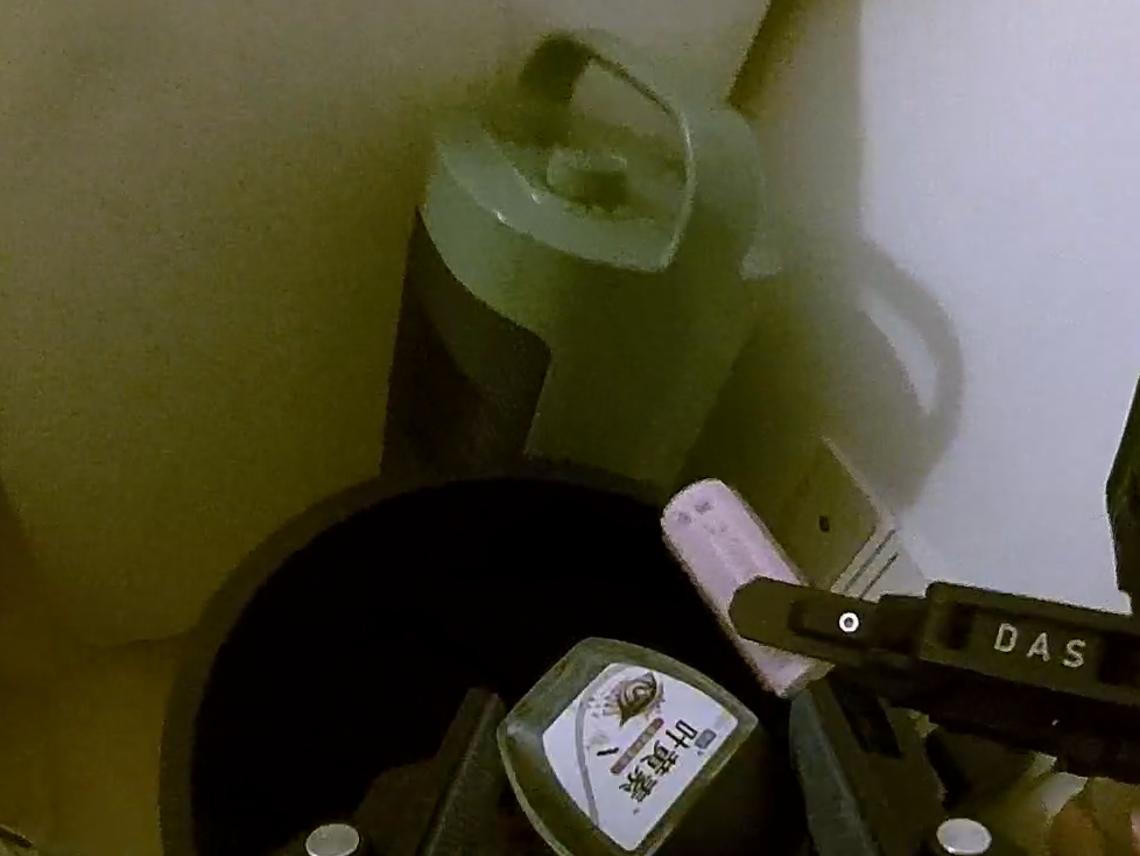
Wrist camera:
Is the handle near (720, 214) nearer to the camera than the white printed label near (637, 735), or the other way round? Comparing how far the white printed label near (637, 735) and the handle near (720, 214) are from the camera, the nearer is the white printed label.
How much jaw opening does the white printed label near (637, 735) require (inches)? From the image, the width of the white printed label near (637, 735) is estimated at 0.9 in.
